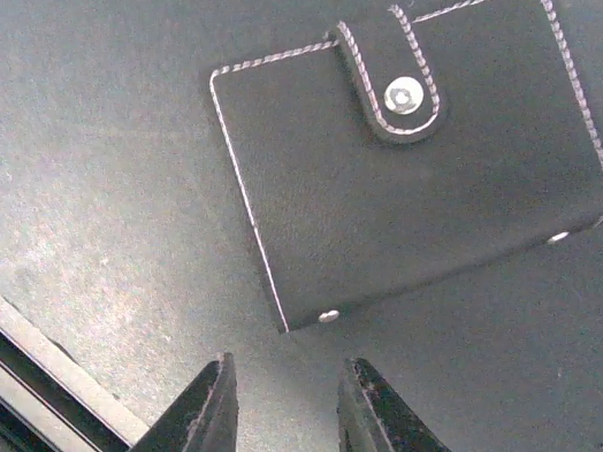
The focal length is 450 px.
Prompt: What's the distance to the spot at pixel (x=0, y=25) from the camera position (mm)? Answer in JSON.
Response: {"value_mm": 138}

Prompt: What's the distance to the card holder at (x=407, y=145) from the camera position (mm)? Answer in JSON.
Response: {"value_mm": 130}

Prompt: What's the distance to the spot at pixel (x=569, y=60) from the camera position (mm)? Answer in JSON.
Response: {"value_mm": 138}

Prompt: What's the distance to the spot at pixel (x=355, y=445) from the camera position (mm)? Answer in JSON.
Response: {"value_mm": 81}

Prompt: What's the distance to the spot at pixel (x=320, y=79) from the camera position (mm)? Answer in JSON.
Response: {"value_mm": 127}

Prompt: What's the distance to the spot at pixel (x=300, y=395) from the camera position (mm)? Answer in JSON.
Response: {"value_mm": 145}

